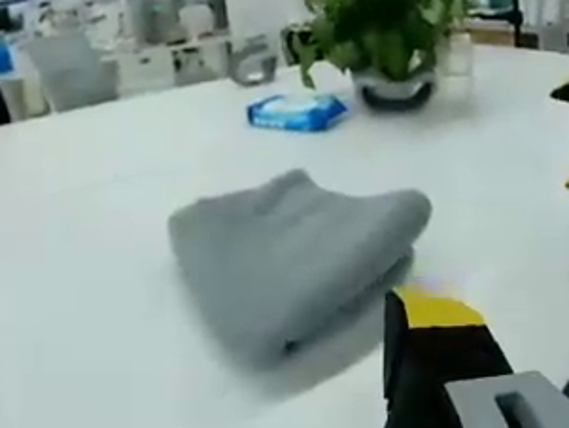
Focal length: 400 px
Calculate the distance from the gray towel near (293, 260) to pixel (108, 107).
That's roughly 89.0cm.

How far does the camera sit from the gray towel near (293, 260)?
29.3cm, roughly.

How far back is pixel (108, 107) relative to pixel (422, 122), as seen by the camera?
About 28.5cm.

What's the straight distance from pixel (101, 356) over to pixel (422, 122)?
Looks like 63.3cm.

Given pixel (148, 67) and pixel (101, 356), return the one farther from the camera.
Pixel (148, 67) is the more distant one.

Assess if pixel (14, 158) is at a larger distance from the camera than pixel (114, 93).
Nope.

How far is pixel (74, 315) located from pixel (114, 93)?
It comes to 168.2cm.

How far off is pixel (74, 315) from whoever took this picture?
About 29.3cm.

